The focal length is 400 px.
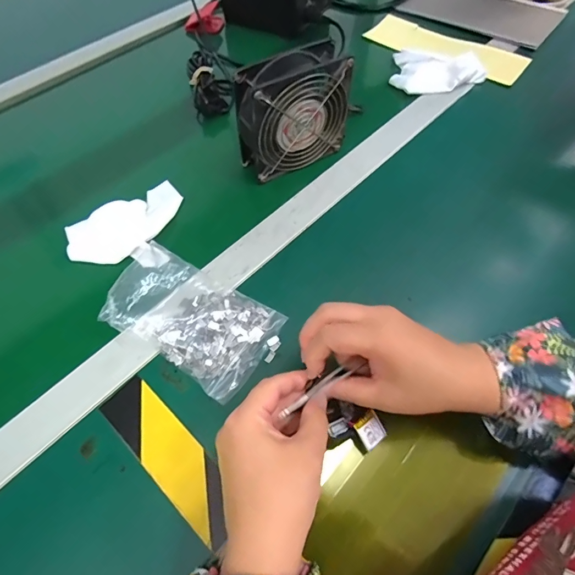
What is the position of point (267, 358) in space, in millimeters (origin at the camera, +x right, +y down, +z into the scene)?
(-18, 62, 349)

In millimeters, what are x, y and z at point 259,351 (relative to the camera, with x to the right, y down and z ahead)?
(-24, 56, 351)

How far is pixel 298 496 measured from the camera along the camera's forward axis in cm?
23.0

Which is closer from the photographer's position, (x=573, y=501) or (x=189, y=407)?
(x=573, y=501)

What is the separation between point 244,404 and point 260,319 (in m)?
0.114

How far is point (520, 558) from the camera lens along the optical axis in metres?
0.217

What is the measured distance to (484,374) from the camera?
0.276 metres

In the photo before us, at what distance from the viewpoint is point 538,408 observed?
26.6 cm

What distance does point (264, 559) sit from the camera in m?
0.210

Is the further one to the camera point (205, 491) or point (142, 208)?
point (142, 208)

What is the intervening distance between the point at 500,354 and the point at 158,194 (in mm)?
371

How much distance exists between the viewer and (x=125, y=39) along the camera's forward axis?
0.634 metres

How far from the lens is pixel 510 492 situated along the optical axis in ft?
1.181

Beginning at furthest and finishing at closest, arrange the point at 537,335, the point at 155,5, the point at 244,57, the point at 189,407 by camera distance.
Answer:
the point at 155,5
the point at 244,57
the point at 189,407
the point at 537,335

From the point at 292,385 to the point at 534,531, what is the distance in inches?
6.53

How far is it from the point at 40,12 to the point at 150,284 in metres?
0.870

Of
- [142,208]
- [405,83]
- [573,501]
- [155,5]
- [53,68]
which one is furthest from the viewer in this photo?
[155,5]

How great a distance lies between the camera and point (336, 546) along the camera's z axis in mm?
579

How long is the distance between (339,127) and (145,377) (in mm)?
348

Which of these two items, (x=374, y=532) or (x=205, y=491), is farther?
(x=374, y=532)

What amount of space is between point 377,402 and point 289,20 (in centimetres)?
61.5

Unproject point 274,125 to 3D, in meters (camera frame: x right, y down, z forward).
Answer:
(-0.014, -0.168, 0.414)

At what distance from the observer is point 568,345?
28.2 cm
